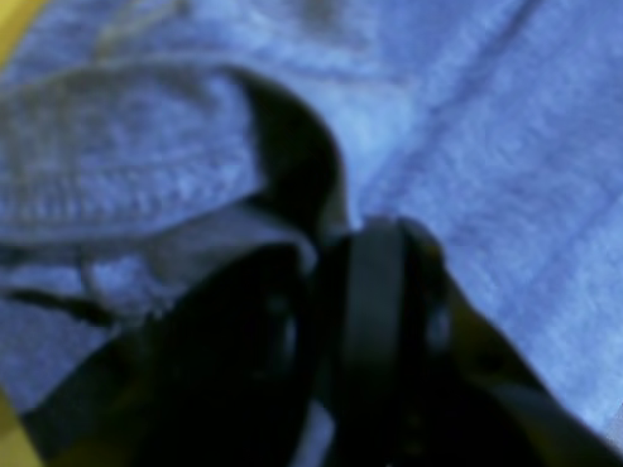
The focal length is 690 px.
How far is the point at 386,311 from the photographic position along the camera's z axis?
0.318 ft

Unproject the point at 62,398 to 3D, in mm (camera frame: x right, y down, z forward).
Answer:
(-48, 32, 133)

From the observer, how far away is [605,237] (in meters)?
0.223

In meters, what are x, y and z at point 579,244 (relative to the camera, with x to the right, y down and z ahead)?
(0.083, 0.003, 0.209)

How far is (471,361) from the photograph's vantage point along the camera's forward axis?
0.085 m

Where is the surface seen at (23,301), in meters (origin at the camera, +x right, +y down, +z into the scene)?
(-0.055, 0.013, 0.132)

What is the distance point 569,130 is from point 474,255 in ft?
0.166

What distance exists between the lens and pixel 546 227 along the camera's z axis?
19.2 centimetres

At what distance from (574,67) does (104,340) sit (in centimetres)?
15.1

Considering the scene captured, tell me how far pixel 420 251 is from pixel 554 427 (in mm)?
36

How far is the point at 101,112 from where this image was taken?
4.77 inches

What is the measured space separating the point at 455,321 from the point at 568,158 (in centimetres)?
12.2

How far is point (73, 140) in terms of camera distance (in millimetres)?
121

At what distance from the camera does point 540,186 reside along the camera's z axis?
0.635 feet

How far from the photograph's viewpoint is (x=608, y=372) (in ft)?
0.745

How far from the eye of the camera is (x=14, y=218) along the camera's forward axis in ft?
0.393
